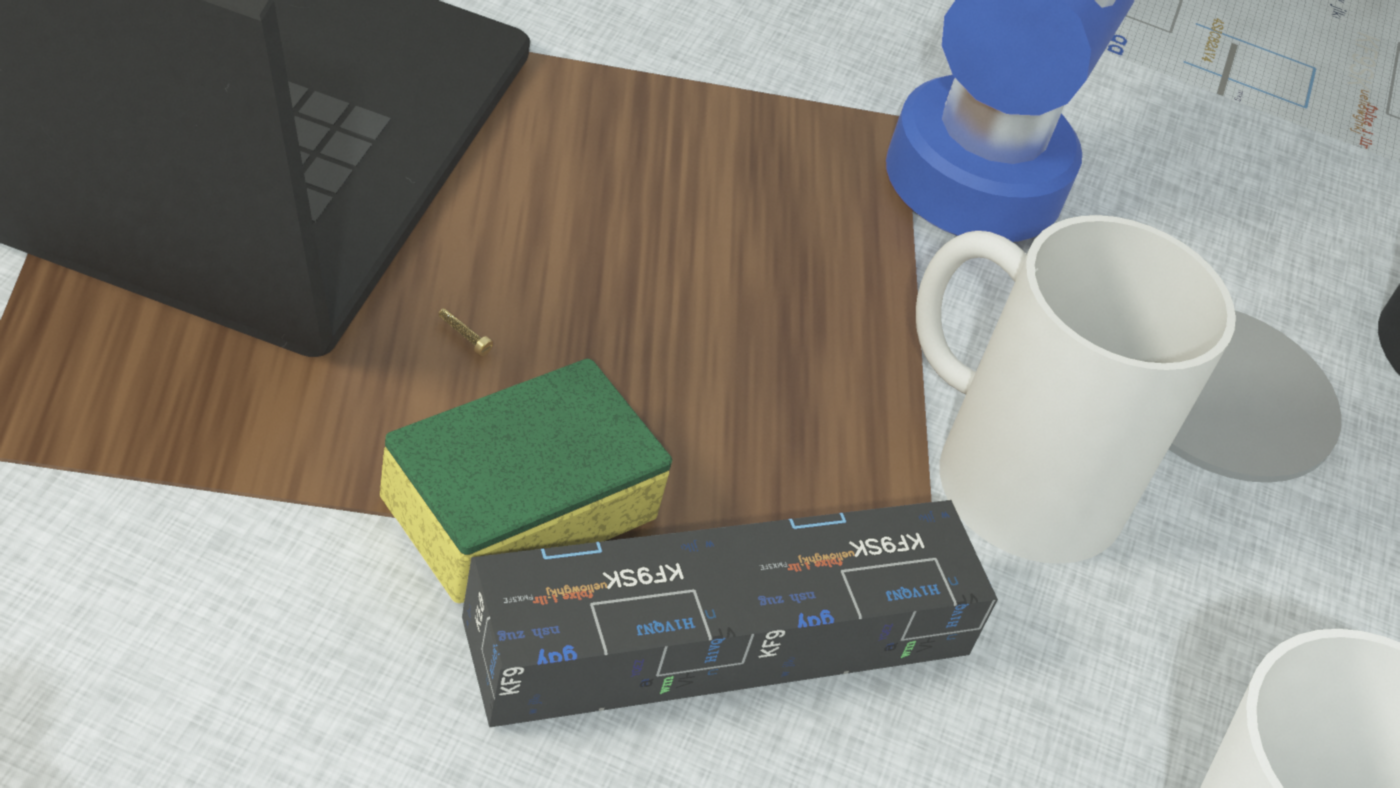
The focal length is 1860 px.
Operator: For my depth test, please say which of pixel [405, 200] and the box at pixel [721, 610] is the farther object.
Robot: Looking at pixel [405, 200] and the box at pixel [721, 610], the one further back is pixel [405, 200].
Operator: For my depth test, please say which of the bolt at pixel [467, 333] and pixel [940, 8] is the farther object.
Robot: Looking at the bolt at pixel [467, 333] and pixel [940, 8], the one further back is pixel [940, 8].
Operator: For my depth test, please say which of pixel [330, 183] and the mug at pixel [1067, 399] is the farther object.
Robot: Looking at pixel [330, 183] and the mug at pixel [1067, 399], the one further back is pixel [330, 183].
Operator: For my depth test, please say which of pixel [327, 484] and pixel [318, 130] is the farther object.
Robot: Looking at pixel [327, 484] and pixel [318, 130], the one further back is pixel [318, 130].
